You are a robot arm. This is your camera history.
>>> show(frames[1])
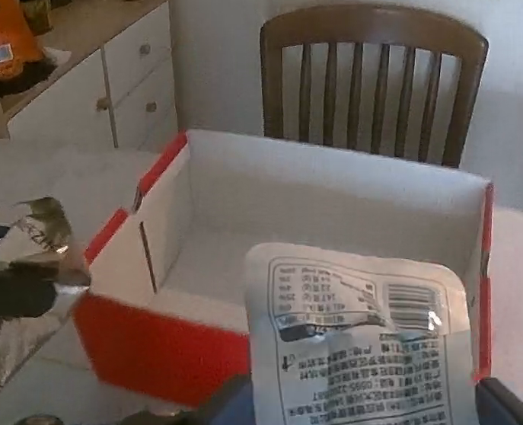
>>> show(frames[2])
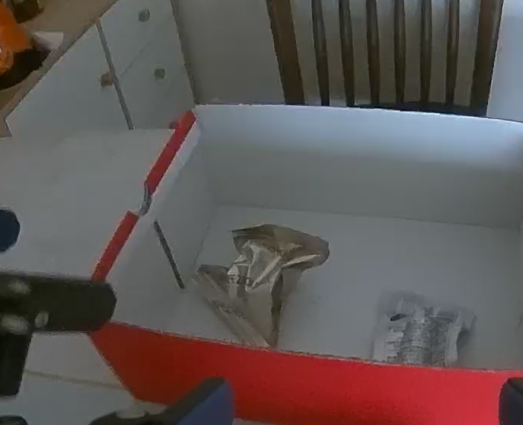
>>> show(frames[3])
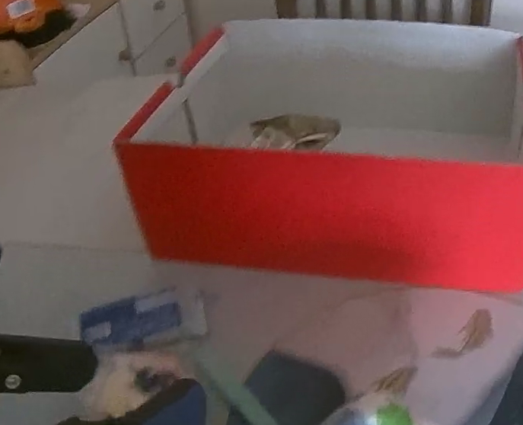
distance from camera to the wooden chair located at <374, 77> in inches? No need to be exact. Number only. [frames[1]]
46
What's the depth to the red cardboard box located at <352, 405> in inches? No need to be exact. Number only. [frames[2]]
12
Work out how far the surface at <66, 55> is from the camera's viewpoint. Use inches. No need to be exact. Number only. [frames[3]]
33
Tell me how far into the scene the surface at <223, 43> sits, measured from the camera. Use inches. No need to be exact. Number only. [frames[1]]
50
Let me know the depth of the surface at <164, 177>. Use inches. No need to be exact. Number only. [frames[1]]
19
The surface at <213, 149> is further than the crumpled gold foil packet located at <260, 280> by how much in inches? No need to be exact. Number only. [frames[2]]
3
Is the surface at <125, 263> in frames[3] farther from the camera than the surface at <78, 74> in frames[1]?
no
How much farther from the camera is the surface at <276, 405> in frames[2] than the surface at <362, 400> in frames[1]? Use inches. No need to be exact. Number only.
8
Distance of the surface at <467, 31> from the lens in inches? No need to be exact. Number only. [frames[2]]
41
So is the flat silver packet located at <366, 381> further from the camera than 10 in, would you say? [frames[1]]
no
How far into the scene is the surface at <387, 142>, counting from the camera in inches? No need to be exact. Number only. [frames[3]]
20
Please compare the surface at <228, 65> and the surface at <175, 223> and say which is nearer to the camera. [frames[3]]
surface at <175, 223>
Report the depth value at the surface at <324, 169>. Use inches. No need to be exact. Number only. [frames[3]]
13
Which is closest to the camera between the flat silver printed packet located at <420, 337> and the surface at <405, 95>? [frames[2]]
flat silver printed packet located at <420, 337>
